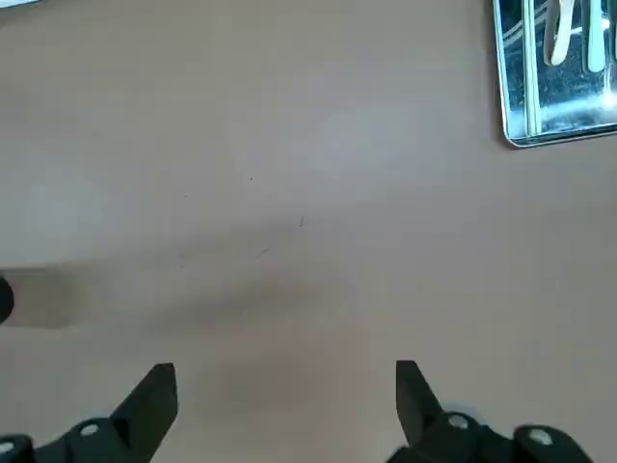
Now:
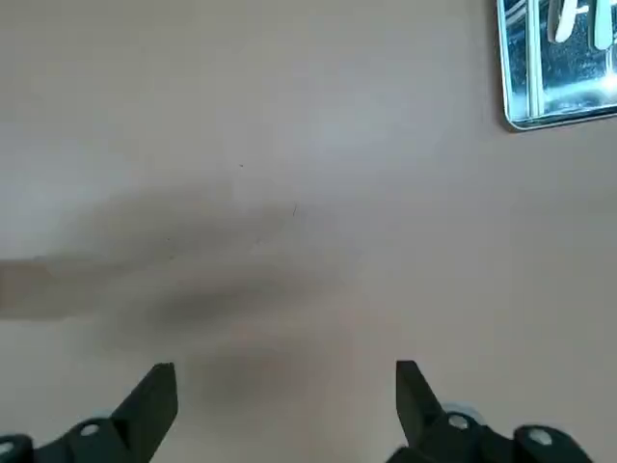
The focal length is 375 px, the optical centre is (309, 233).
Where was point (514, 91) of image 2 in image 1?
[512, 110]
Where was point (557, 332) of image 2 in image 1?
[555, 343]
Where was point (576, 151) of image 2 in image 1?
[572, 168]
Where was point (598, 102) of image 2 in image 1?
[593, 122]
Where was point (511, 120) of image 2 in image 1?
[509, 137]
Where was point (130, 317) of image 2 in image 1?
[138, 323]
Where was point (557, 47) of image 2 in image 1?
[553, 69]
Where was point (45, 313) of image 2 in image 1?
[56, 317]
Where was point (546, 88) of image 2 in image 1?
[542, 107]
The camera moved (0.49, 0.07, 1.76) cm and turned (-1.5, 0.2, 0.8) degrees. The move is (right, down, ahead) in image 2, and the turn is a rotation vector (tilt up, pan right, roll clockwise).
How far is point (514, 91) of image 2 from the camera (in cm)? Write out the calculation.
In image 1: (512, 110)
Lens distortion: small
Without the rotation = (512, 110) rotated by (1.5, -0.2, -0.8) degrees = (510, 96)
Parallax in y = 96 - 91 = 5 px, too small to triangulate
Depth by eye: about 51.1 cm
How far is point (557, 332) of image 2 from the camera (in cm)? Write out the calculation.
In image 1: (555, 343)
Lens distortion: small
Without the rotation = (555, 343) rotated by (1.5, -0.2, -0.8) degrees = (553, 329)
Parallax in x = 553 - 557 = -4 px, too small to triangulate
Depth by eye: about 57.0 cm
